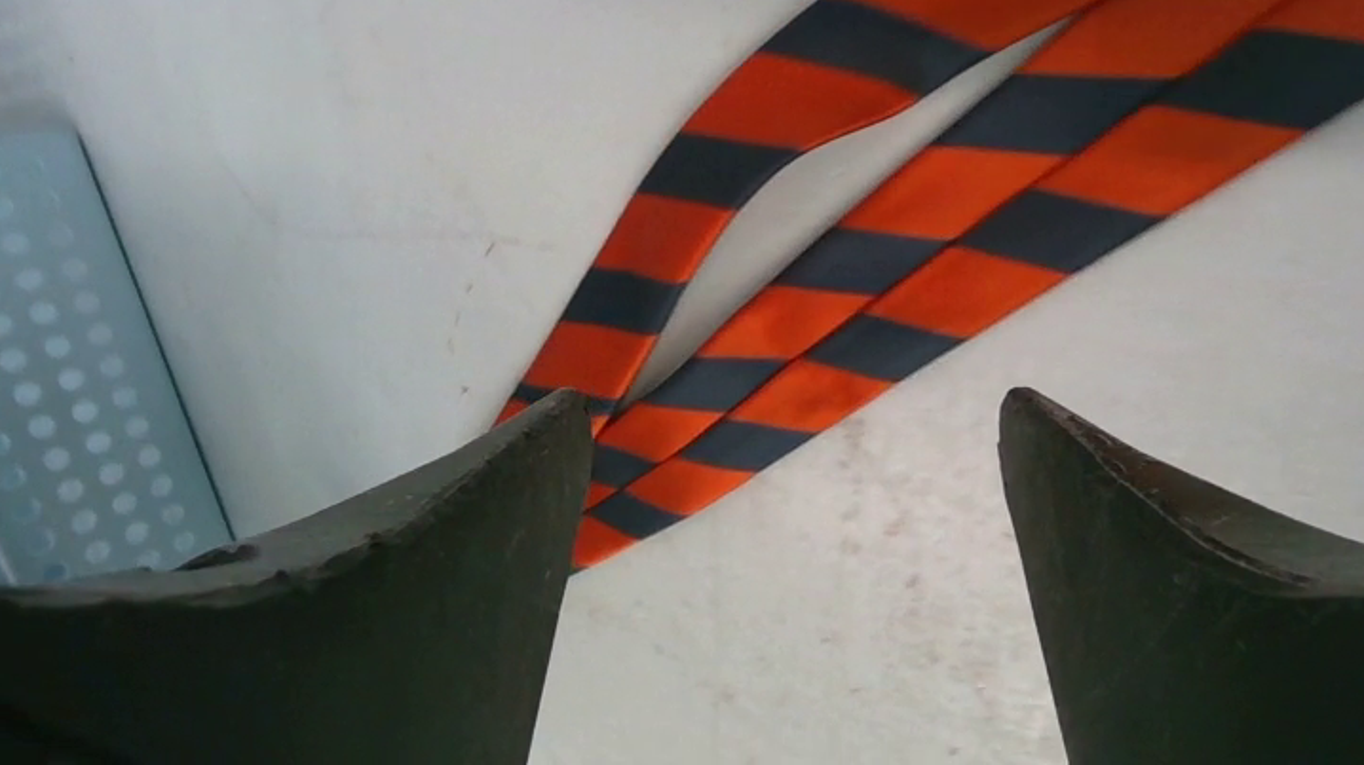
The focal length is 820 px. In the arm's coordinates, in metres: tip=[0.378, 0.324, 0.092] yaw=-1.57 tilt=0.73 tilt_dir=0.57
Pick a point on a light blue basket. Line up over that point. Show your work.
Light blue basket: at (97, 485)
Spot straight below the gripper: (921, 301)
Gap right in the picture ≈ -0.352 m
Gap up in the picture ≈ -0.109 m
Picture right, in the arm's axes = (cos(yaw), sin(yaw)) = (cos(-1.57), sin(-1.57)) = (0.001, -1.000)
Picture up, in the arm's axes = (-sin(yaw), cos(yaw)) = (1.000, 0.001)
Move = gap right · picture right + gap up · picture up = -0.352 · (0.001, -1.000) + (-0.109) · (1.000, 0.001) = (-0.109, 0.352) m
New position = tip + move = (0.378, 0.324) + (-0.109, 0.352) = (0.269, 0.676) m
Length of the move = √((-0.109)² + 0.352²) = 0.368 m
Lined up before the move (within 0.02 m)? 0.368 ≥ 0.02, so no
